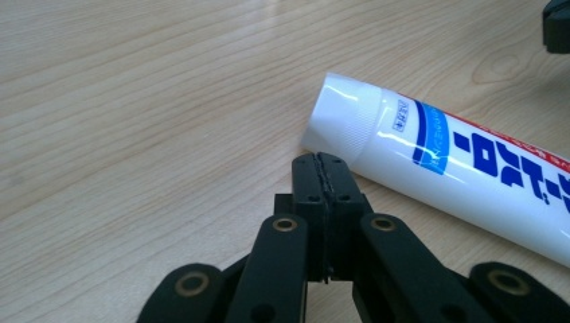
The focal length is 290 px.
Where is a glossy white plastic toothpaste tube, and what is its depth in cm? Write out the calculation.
Pixel: (483, 176)
Endpoints: (433, 205), (470, 121)
Size in pixels = √((470 - 433)² + (205 - 121)²) = 92 px
Physical size ≈ 4.0 cm
Depth = focal length × physical size / size in pixels = 290 × 4.0 / 92 = 12.6 cm
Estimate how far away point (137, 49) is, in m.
0.170
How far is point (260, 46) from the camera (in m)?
0.178
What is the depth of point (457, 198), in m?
0.120
